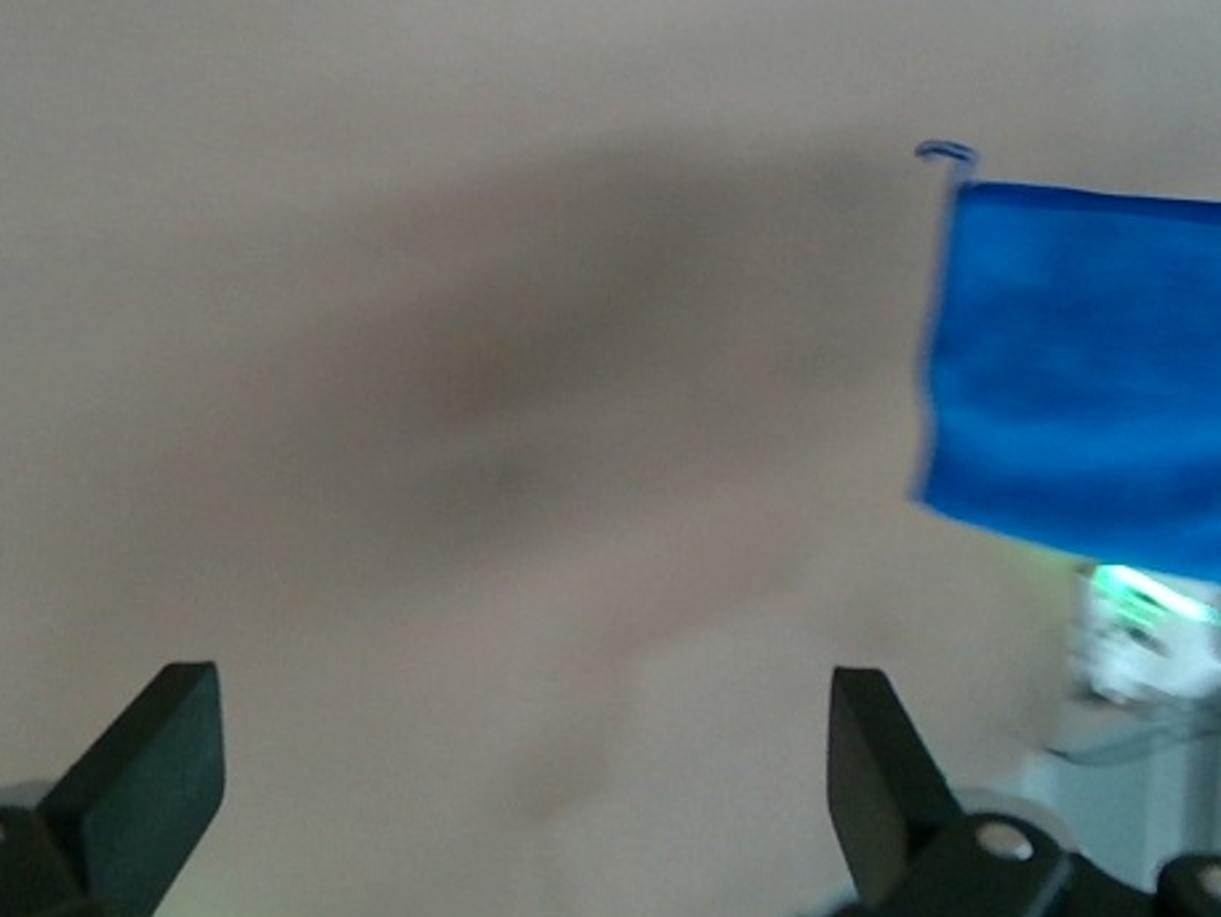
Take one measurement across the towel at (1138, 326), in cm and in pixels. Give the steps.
Physical span ≈ 17.9 cm
Edge pixels: (1126, 562), (1146, 198)
Apparent span = √((1146 - 1126)² + (562 - 198)²) = 365 px
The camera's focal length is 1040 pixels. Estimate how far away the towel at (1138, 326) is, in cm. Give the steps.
Distance = focal length · physical span / apparent span = 1040 · 17.9 / 365 = 51.0 cm
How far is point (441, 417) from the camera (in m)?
0.661
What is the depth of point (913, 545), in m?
0.903
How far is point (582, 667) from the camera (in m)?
0.762
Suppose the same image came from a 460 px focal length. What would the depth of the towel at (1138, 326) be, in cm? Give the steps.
Distance = focal length · physical span / apparent span = 460 · 17.9 / 365 = 22.6 cm
